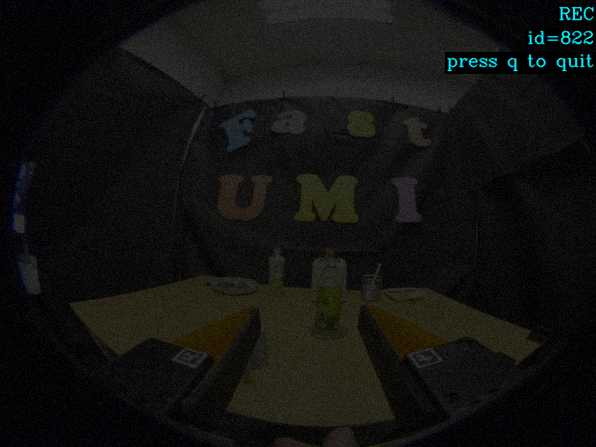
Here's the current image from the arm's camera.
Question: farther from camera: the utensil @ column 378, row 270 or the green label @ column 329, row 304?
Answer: The utensil

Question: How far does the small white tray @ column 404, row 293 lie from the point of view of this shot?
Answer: 650 millimeters

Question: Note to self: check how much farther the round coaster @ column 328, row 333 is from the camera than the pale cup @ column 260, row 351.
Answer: 136 millimeters

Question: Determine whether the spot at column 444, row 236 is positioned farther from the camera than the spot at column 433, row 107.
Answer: No

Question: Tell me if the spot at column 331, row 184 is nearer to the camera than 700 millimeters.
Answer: No

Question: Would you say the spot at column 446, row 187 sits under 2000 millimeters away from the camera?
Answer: Yes

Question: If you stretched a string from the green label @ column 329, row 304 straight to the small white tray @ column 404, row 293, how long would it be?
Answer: 430 millimeters

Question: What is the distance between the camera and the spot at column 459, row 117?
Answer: 862 millimeters

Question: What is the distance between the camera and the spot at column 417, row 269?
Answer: 874 millimeters

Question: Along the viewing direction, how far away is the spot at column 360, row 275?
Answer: 926 millimeters

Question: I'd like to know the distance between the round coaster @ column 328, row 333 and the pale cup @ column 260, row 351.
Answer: 200 millimeters

